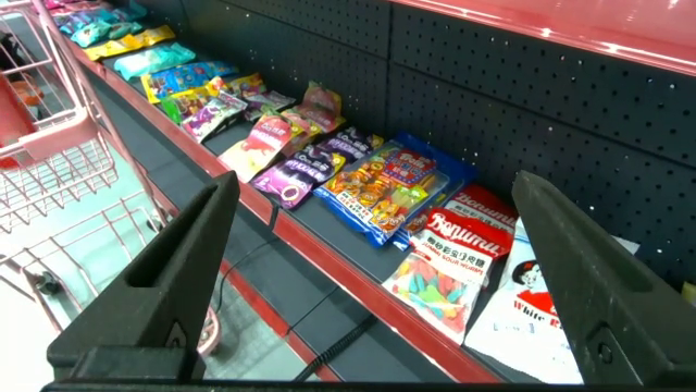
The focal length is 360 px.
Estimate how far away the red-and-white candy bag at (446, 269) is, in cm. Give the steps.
Actual size ~ 10.3 cm
Edge pixels: (411, 251), (480, 286)
Apparent size = sqrt((480 - 411)**2 + (286 - 251)**2) = 77 px
Distance from the camera = focal length * actual size / apparent size = 360 * 10.3 / 77 = 48.2 cm
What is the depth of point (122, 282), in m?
0.077
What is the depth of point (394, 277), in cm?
52.1
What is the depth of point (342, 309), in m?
0.932
